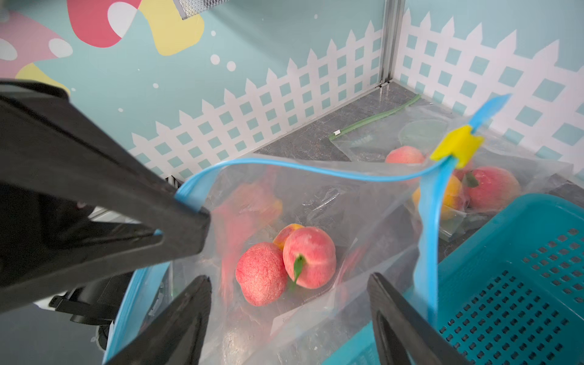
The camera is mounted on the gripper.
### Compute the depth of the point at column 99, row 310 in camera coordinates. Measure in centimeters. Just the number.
26.7

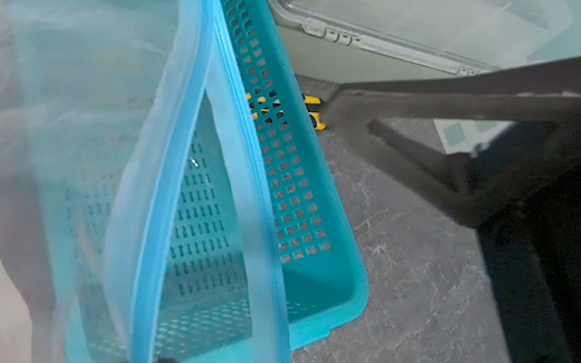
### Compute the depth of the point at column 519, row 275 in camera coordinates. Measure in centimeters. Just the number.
19.5

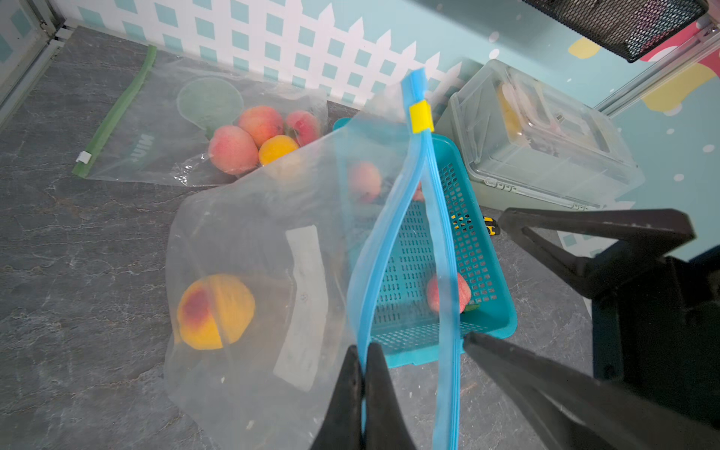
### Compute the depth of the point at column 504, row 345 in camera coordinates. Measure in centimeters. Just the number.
11.0

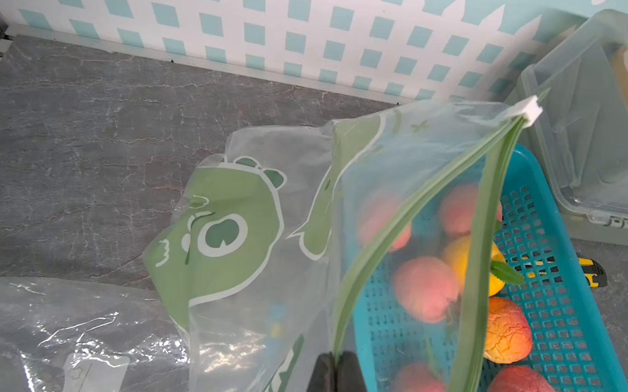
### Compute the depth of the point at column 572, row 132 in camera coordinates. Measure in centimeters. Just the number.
34.3

